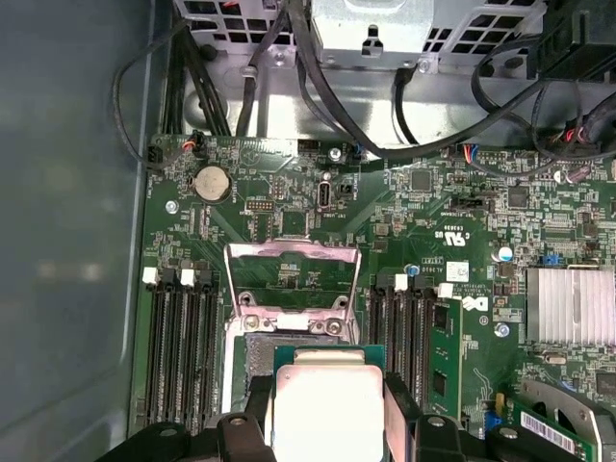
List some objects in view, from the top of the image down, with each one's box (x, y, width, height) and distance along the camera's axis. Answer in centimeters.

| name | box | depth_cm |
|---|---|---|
| black cable | [236, 0, 51, 137] | 24.6 |
| black cable | [289, 0, 256, 160] | 15.9 |
| black cable | [183, 28, 48, 108] | 24.2 |
| black cable | [471, 36, 69, 96] | 21.6 |
| black cable | [394, 67, 25, 77] | 23.8 |
| green motherboard | [130, 138, 486, 299] | 22.3 |
| black cable | [471, 160, 86, 18] | 21.3 |
| metal CPU socket bracket | [222, 239, 139, 173] | 21.3 |
| silver heatsink | [526, 269, 90, 77] | 21.0 |
| black memory slot | [145, 286, 21, 138] | 21.3 |
| black memory slot | [384, 288, 14, 84] | 21.5 |
| black memory slot | [198, 289, 20, 140] | 21.7 |
| black memory slot | [369, 289, 13, 56] | 21.7 |
| black memory slot | [159, 289, 17, 133] | 21.4 |
| black memory slot | [166, 290, 18, 132] | 21.6 |
| black memory slot | [402, 291, 16, 104] | 21.4 |
| black memory slot | [181, 292, 19, 139] | 21.5 |

